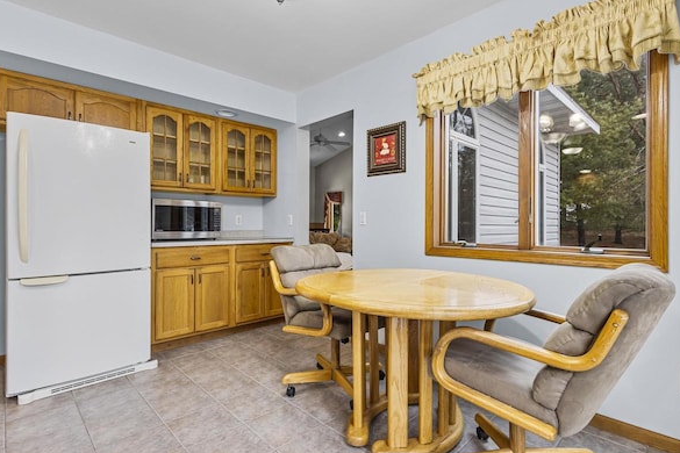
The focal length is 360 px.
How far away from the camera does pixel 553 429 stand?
3.90ft

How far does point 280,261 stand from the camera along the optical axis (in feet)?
8.05

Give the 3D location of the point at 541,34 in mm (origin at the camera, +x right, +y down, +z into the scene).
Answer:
(1143, -1093, 2042)

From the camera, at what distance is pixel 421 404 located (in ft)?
5.31

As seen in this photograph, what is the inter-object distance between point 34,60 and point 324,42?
202 centimetres

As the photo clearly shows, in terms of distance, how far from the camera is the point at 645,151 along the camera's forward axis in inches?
72.5

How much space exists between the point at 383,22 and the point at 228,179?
216 centimetres

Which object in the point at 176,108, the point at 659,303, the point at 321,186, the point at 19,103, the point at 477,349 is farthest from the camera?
the point at 321,186

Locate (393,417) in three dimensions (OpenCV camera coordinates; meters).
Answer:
(0.24, 0.87, 1.63)

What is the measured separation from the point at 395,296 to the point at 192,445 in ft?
4.12

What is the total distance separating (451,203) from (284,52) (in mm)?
1859

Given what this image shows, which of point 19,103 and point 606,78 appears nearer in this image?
point 606,78

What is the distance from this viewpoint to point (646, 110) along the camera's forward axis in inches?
72.0

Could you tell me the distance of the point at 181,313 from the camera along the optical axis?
3.16m

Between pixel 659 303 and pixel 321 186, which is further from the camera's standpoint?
pixel 321 186

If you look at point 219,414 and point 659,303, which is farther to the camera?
point 219,414

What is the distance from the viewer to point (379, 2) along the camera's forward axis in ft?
7.63

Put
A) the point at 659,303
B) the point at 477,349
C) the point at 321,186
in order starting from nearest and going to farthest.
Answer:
the point at 659,303, the point at 477,349, the point at 321,186

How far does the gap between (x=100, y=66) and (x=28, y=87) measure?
21.6 inches

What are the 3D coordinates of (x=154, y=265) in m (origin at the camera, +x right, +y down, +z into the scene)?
(-1.55, 0.32, 3.00)

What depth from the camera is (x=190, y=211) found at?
357 centimetres

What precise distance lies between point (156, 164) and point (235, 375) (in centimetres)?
203

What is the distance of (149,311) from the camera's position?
2.70 meters
